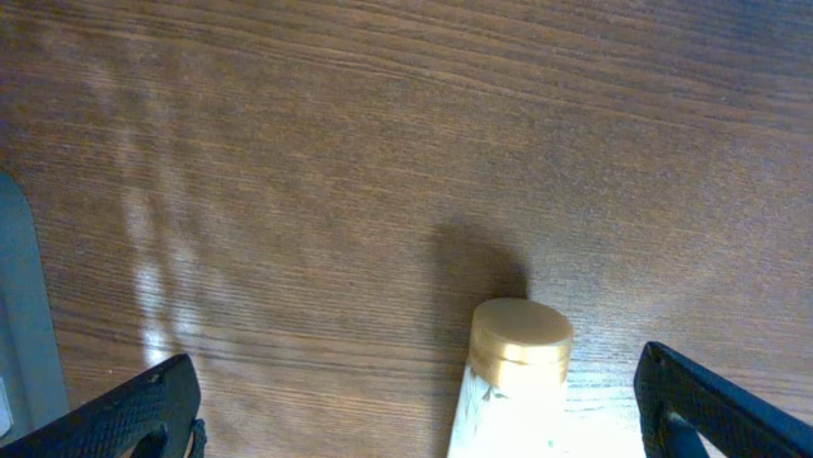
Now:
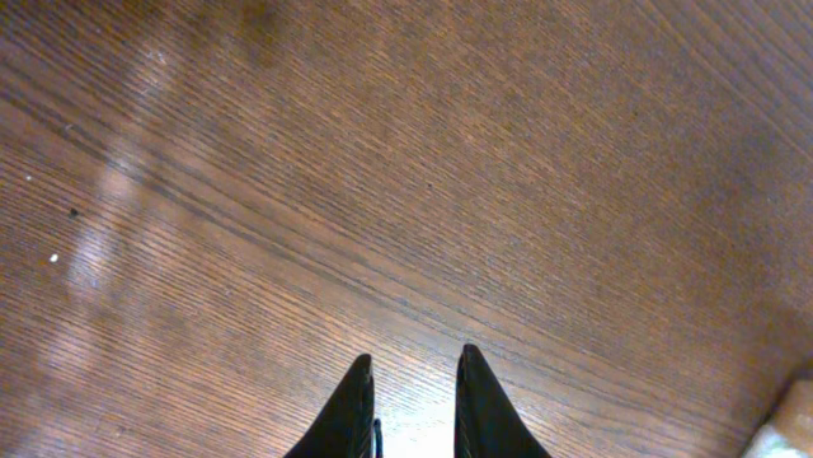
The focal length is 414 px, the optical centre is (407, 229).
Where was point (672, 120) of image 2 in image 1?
[528, 153]
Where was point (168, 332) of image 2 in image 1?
[226, 434]
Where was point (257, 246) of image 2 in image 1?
[255, 363]
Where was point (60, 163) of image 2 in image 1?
[122, 356]
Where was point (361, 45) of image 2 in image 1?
[260, 211]
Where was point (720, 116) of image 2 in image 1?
[573, 129]
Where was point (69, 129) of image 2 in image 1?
[118, 335]
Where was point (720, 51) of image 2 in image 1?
[547, 80]
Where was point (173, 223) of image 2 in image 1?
[199, 367]
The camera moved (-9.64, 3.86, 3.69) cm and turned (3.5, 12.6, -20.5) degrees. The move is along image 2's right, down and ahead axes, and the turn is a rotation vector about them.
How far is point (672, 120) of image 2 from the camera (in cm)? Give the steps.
Same point in image 1: (528, 153)
Lens distortion: small
Without the rotation = (528, 153) rotated by (-3.5, -12.6, 20.5) degrees = (448, 210)
Shift in x = 448 − 672 = -224 px
Pixels from centre = 448 − 407 = 41 px
Depth = (focal length × move right − pixels from centre × move ahead) / shift = (414 × (-9.64) − 41 × 3.69) / (-224) = (-3990.96 − 151.29) / (-224) = -4142.25 / (-224) = 18.5 cm
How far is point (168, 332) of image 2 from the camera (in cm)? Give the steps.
Same point in image 1: (226, 434)
Lens distortion: small
Without the rotation = (226, 434) rotated by (-3.5, -12.6, 20.5) degrees = (15, 392)
Shift in x = 15 − 168 = -153 px
Pixels from centre = 15 − 407 = -392 px
Depth = (focal length × move right − pixels from centre × move ahead) / shift = (414 × (-9.64) − (-392) × 3.69) / (-153) = (-3990.96 − (-1446.48)) / (-153) = -2544.48 / (-153) = 16.6 cm
